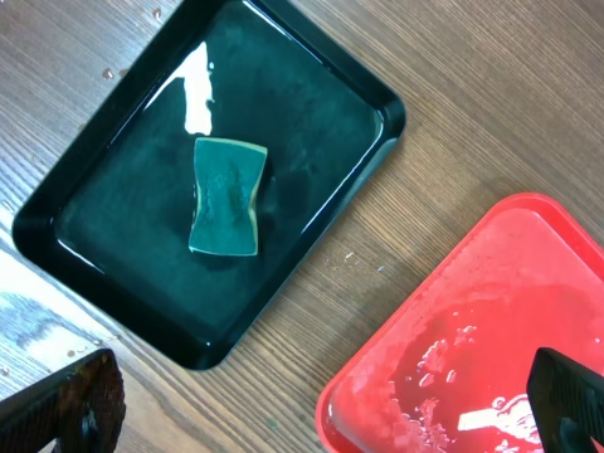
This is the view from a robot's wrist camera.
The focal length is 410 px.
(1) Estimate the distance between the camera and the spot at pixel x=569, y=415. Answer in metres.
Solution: 0.076
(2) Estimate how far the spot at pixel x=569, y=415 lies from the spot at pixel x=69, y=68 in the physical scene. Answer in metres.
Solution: 0.390
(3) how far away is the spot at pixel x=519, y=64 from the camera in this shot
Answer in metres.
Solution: 0.353
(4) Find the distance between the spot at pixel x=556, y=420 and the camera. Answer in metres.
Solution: 0.081
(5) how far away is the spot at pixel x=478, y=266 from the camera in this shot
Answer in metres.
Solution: 0.362
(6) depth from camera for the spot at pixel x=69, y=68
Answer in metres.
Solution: 0.338
